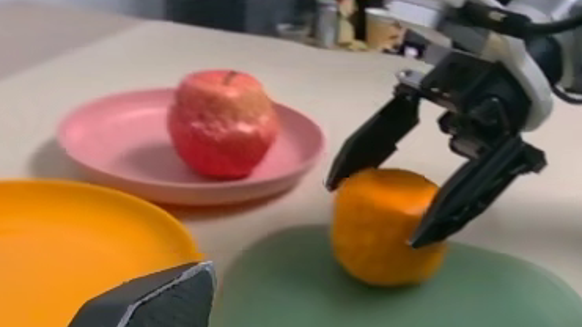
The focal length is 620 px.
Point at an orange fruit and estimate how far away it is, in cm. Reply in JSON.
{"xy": [379, 208], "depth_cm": 32.6}
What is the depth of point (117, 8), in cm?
108.8
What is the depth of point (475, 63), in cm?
33.0
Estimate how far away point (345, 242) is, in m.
0.34
